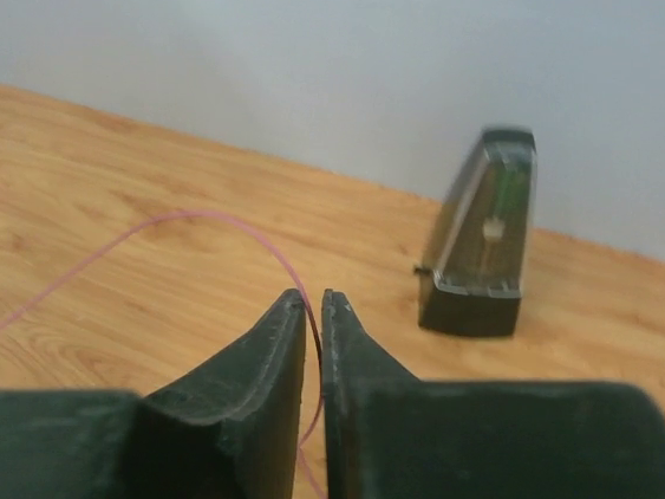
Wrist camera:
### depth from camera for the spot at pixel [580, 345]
Around 48.4 cm

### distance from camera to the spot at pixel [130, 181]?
Around 64.1 cm

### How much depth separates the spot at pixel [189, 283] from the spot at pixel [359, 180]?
Around 9.2 cm

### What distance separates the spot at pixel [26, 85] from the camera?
Around 76.4 cm

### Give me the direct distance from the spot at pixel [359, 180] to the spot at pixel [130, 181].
Around 29.0 cm

